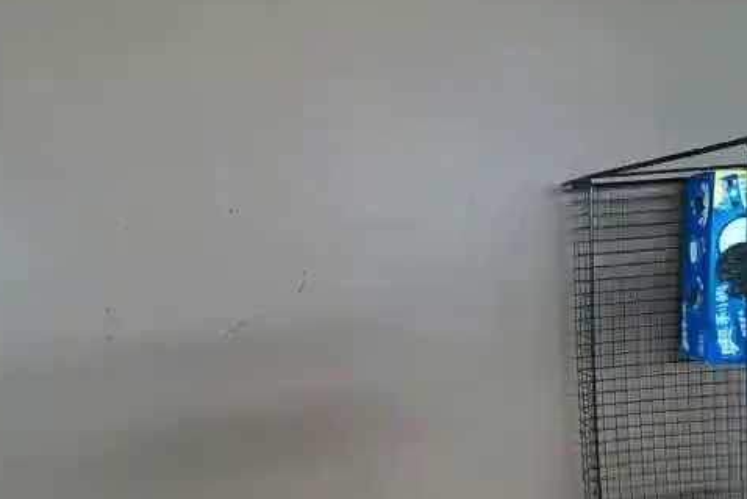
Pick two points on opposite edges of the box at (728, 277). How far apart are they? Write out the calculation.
Actual size ≈ 17.2 cm
Edges: (724, 364), (734, 170)
Apparent size = sqrt((734 - 724)^2 + (364 - 170)^2) = 194 px
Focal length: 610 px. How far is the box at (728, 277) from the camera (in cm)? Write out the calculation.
Depth = focal length * actual size / apparent size = 610 * 17.2 / 194 = 54.1 cm
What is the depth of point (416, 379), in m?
0.602
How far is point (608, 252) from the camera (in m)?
0.593
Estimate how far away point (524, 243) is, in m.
0.591
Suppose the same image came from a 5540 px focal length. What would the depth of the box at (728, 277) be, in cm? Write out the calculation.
Depth = focal length * actual size / apparent size = 5540 * 17.2 / 194 = 491.2 cm
